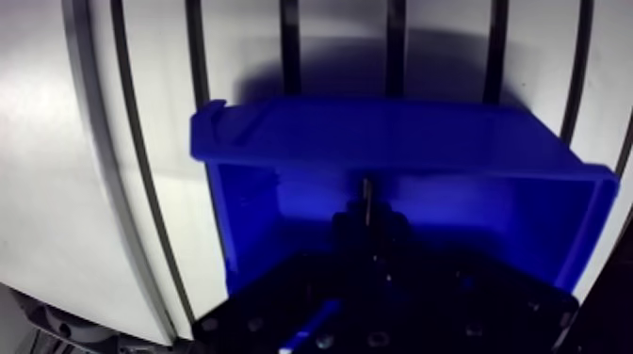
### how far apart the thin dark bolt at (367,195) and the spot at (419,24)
9 centimeters

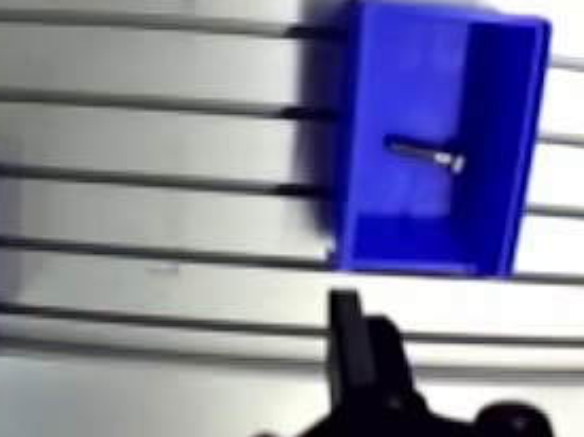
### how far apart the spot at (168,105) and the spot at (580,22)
26 centimeters

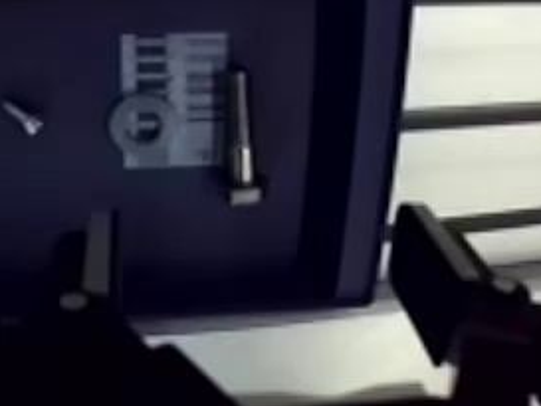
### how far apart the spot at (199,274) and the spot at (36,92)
10 centimeters

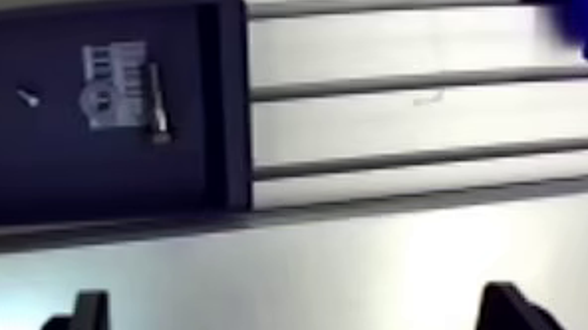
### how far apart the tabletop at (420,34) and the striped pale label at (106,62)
19 centimeters

